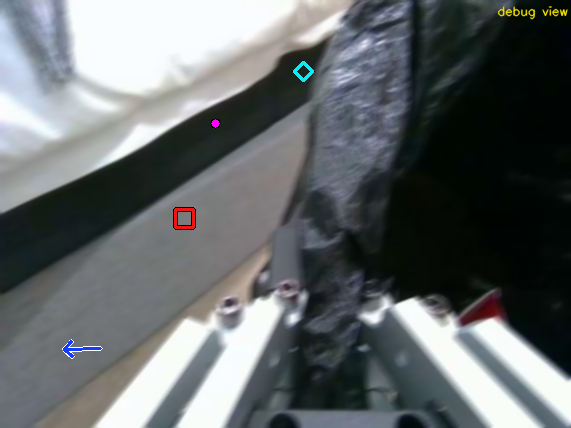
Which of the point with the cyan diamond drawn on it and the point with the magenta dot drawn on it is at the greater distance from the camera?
That would be the point with the cyan diamond drawn on it.
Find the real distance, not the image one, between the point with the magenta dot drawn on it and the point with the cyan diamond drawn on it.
The distance is about 27.6 cm.
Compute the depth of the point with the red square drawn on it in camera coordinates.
It's roughly 48.3 cm from the lens.
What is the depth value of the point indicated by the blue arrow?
It's roughly 40.7 cm from the lens.
